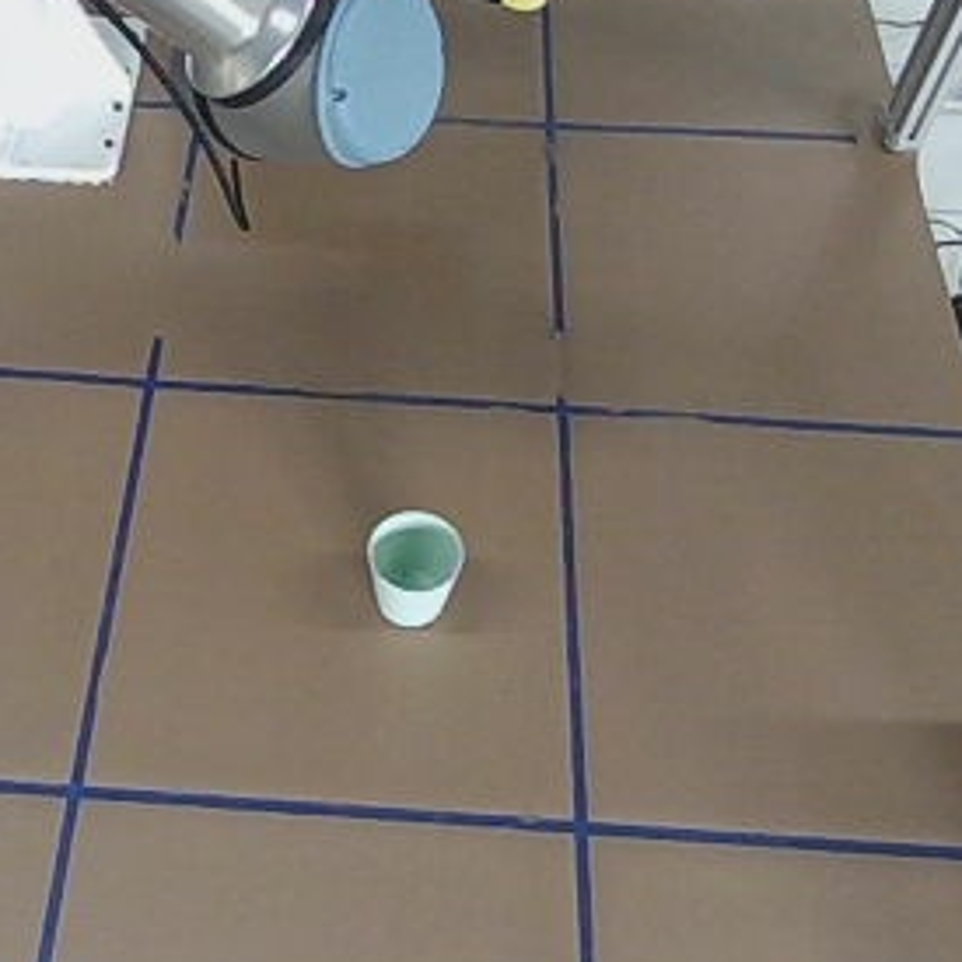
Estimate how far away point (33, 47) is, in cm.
136.3
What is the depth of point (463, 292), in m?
1.322
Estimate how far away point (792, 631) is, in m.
1.104
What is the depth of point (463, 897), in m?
0.977
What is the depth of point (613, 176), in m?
1.422
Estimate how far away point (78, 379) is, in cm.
125.8
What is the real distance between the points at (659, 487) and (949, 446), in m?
0.284
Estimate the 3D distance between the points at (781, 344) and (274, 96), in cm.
70.2
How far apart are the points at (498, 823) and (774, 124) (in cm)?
88.7
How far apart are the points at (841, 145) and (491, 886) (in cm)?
93.3
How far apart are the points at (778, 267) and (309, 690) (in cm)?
68.0
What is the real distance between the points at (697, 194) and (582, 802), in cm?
70.3
